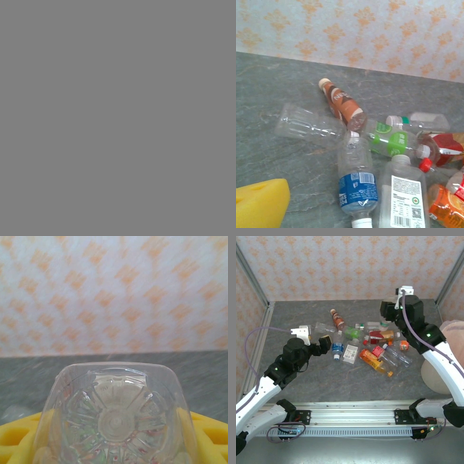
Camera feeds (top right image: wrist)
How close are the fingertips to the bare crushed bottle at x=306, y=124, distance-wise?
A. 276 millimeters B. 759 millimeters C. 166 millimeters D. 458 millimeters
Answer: A
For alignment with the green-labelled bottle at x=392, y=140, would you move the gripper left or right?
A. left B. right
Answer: B
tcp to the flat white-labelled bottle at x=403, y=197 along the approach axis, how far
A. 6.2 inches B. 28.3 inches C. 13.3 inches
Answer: A
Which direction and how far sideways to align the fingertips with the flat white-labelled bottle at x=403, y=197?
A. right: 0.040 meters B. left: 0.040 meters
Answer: A
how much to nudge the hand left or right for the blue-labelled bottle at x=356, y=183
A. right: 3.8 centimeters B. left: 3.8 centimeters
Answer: B
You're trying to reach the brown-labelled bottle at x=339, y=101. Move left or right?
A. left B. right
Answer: A
